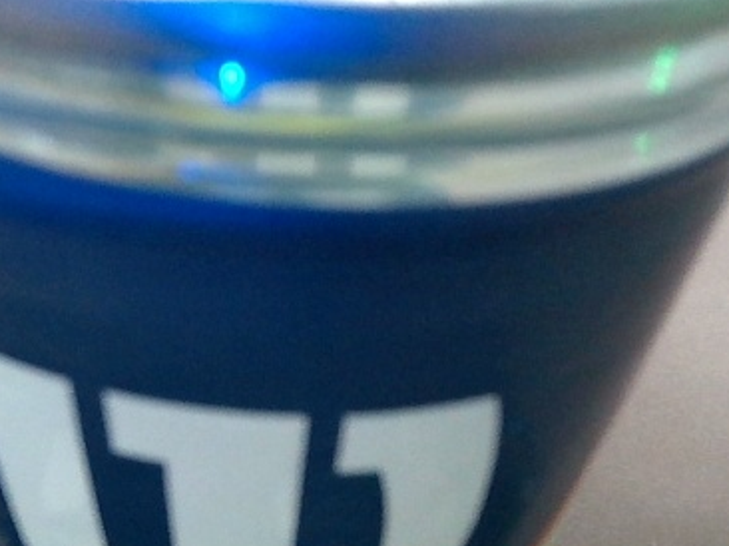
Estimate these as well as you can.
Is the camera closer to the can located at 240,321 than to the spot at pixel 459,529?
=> yes
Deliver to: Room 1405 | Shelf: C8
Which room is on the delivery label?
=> Room 1405
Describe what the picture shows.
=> A dark blue, can-like object with a silvery rim fills most of the view, with blue and green light glinting off the metal and a pale surface at the right.
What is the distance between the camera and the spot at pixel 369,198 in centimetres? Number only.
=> 22.1
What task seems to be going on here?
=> The camera is very close to a can-like object, perhaps to pick it up, but no gripper is visible to confirm it.
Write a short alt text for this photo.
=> Blurry close-up of a dark blue container with a shiny silver rim and bold white markings.
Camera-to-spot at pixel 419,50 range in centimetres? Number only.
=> 27.2
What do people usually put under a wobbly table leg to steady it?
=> A folded piece of paper or card
